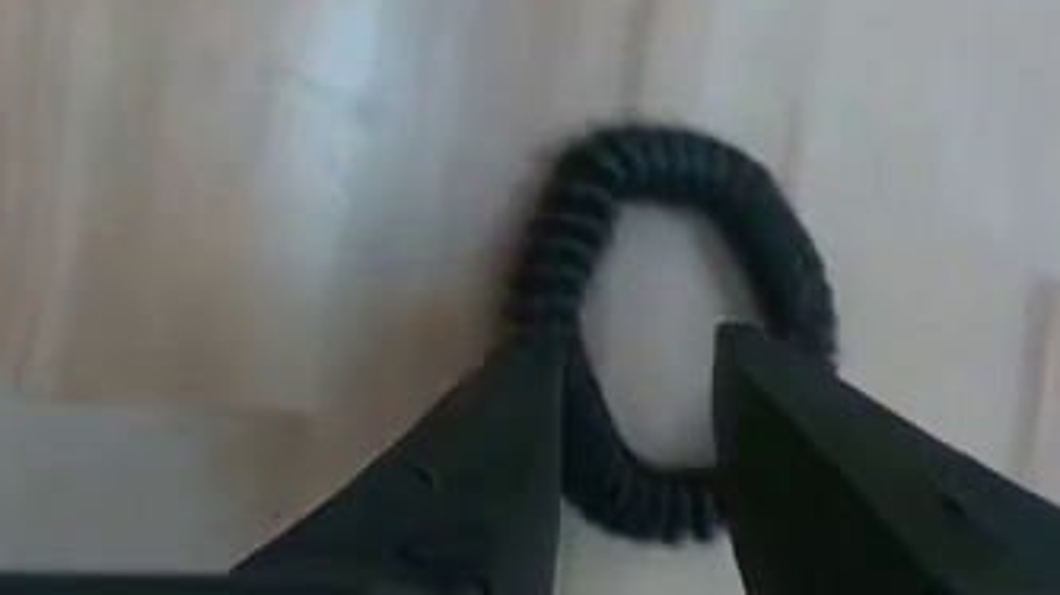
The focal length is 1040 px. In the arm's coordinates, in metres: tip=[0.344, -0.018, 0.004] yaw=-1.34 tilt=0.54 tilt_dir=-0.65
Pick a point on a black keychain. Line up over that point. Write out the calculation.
Black keychain: at (650, 345)
Going straight down, the gripper lands at: (560, 326)
Gap right in the picture ≈ 0.013 m
Gap up in the picture ≈ -0.003 m
Picture right, in the arm's axes = (cos(yaw), sin(yaw)) = (cos(-1.34), sin(-1.34)) = (0.229, -0.973)
Picture up, in the arm's axes = (-sin(yaw), cos(yaw)) = (0.973, 0.229)
Move = gap right · picture right + gap up · picture up = 0.013 · (0.229, -0.973) + (-0.003) · (0.973, 0.229) = (0.000, -0.013) m
Goal = tip + move = (0.344, -0.018) + (0.000, -0.013) = (0.344, -0.031) m
Distance to move = √(0.000² + (-0.013)²) = 0.013 m
Lined up to begin with (within 0.02 m)? 0.013 < 0.02, so yes
